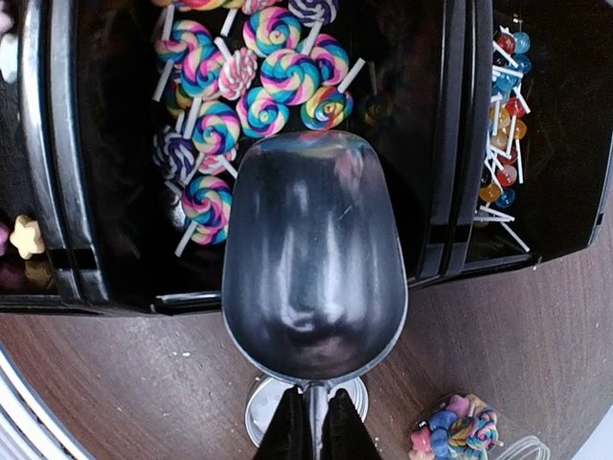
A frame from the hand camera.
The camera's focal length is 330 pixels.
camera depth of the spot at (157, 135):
130mm
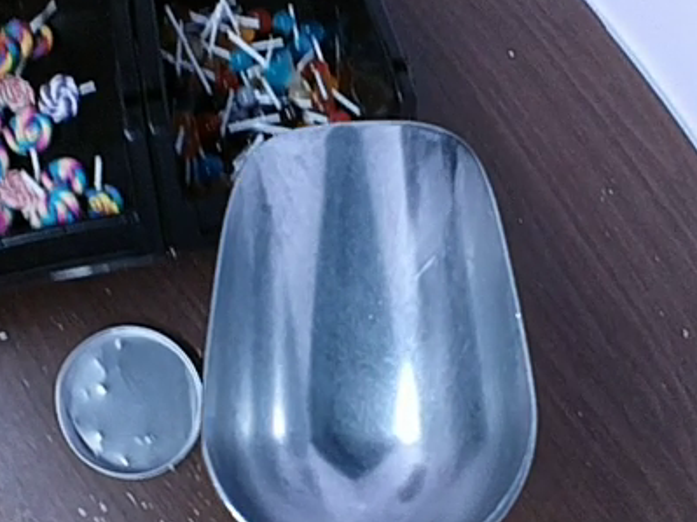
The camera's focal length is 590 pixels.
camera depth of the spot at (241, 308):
114mm
